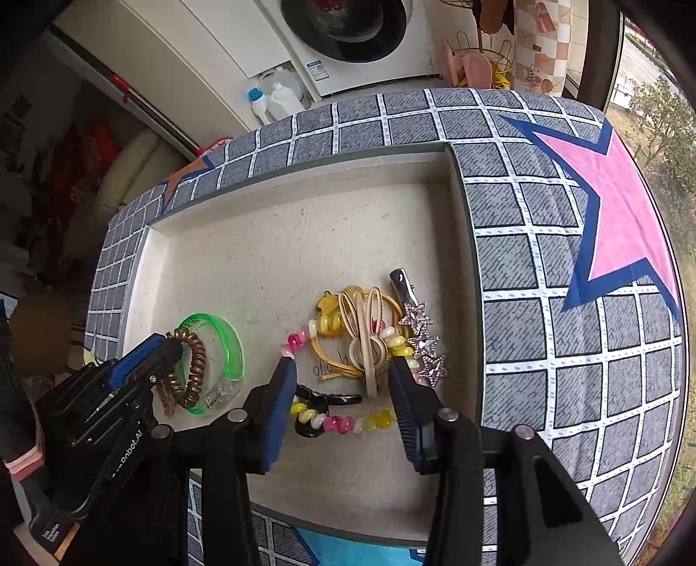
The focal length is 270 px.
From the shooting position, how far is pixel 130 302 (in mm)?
207

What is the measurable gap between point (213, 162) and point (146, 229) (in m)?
0.106

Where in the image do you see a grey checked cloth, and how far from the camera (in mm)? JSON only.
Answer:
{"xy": [544, 261], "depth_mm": 121}

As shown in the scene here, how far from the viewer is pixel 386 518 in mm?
115

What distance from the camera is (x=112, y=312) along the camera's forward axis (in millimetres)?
280

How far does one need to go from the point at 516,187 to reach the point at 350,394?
6.52 inches

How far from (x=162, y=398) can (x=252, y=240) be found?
0.519 ft

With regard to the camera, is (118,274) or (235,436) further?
(118,274)

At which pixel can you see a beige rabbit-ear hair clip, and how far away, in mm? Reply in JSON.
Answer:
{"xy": [368, 340], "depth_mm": 130}

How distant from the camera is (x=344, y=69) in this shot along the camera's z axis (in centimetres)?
86.1

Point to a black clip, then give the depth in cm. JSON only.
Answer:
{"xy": [331, 399], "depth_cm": 13.4}

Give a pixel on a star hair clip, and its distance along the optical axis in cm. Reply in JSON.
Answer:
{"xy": [420, 335], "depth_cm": 13.2}

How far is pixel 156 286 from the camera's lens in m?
0.235

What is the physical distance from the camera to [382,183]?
16.5 centimetres

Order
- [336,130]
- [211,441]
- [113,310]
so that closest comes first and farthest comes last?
[211,441] < [336,130] < [113,310]

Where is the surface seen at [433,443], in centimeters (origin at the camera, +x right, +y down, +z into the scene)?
(2.8, 4.4, 6.9)

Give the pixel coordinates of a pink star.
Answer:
[618,209]

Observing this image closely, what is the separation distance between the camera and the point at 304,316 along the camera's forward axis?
162 millimetres

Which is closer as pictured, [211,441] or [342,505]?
[211,441]

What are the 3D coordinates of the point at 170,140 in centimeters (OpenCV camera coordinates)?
(-78.2, -71.9, 89.0)

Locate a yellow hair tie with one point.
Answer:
[335,322]

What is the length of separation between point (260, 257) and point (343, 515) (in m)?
0.185

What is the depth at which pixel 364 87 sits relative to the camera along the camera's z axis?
38.46 inches
